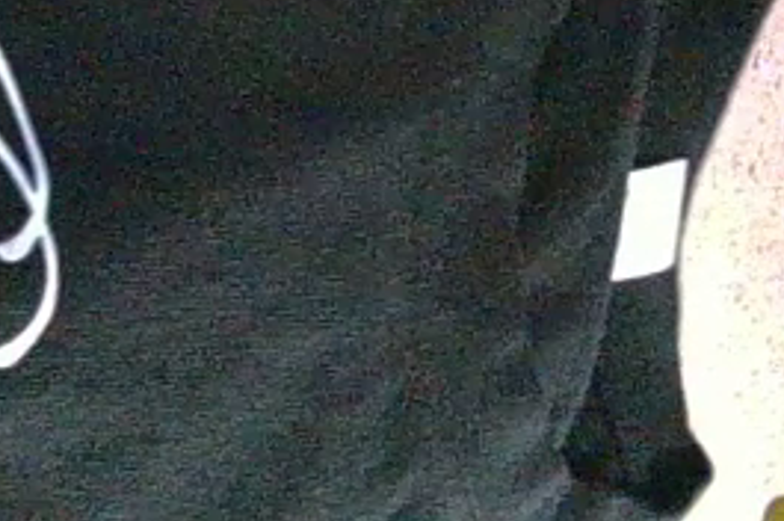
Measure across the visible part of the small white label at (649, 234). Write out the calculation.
Real size: about 2.4 cm
Edge pixels: (643, 275), (661, 167)
Size in pixels = sqrt((661 - 643)^2 + (275 - 167)^2) = 109 px
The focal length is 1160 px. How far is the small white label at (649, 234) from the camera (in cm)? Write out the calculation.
Depth = focal length * real size / size in pixels = 1160 * 2.4 / 109 = 25.5 cm
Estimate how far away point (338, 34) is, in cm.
18.4
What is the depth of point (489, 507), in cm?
22.3
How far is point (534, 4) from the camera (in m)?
0.206
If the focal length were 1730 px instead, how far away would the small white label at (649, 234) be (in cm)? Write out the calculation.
Depth = focal length * real size / size in pixels = 1730 * 2.4 / 109 = 38.1 cm
